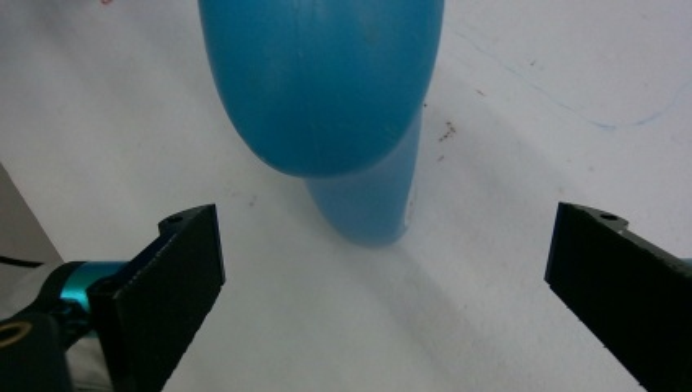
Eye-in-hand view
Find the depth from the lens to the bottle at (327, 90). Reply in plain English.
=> Depth: 0.065 m.
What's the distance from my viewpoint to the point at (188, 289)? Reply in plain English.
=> Around 0.083 m.
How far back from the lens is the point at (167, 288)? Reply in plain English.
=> The point at (167, 288) sits about 0.074 m away.
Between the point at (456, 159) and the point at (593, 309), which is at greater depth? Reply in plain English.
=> The point at (456, 159) sits farther back.
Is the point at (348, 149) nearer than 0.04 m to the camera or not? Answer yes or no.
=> No
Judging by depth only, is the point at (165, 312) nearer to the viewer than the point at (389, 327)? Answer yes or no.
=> Yes
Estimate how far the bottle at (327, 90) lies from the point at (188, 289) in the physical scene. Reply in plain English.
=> Roughly 0.057 m.
